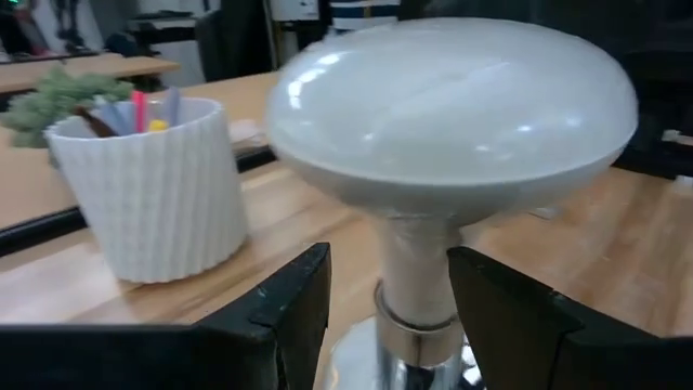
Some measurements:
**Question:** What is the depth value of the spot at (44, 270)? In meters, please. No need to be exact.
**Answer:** Around 0.30 meters.

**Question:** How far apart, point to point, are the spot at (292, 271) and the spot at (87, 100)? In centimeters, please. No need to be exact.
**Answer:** Around 45 centimeters.

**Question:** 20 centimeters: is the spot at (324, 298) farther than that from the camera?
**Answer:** No.

